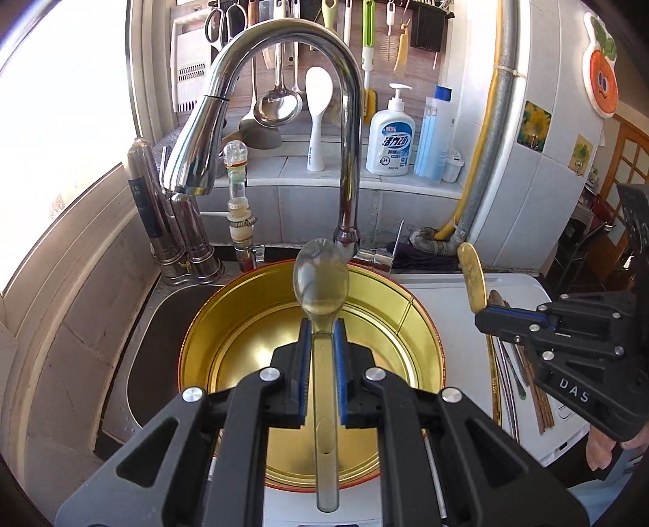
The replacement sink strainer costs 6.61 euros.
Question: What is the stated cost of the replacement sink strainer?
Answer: The replacement sink strainer costs 6.61 euros.

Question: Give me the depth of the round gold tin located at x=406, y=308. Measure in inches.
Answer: around 11.5 inches

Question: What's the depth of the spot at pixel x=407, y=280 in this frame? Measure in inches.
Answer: around 16.3 inches

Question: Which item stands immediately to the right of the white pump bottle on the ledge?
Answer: A light blue bottle with a blue cap

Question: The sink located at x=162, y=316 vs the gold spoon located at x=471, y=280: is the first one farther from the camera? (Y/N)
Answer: Y

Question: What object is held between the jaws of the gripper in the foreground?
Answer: The gripper is holding a metal spoon upright between its jaws.

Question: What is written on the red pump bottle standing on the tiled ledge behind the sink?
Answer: The pump bottle on the ledge is white rather than red, and its blue label bears a brand name in white lettering.

